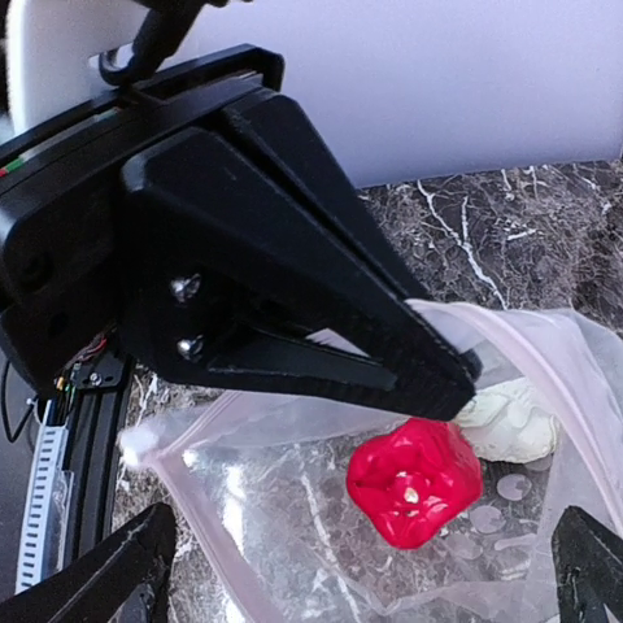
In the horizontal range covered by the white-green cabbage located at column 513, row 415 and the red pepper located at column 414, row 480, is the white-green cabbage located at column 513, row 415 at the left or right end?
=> right
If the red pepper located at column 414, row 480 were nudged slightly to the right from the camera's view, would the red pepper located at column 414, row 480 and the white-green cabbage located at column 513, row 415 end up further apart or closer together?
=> closer together
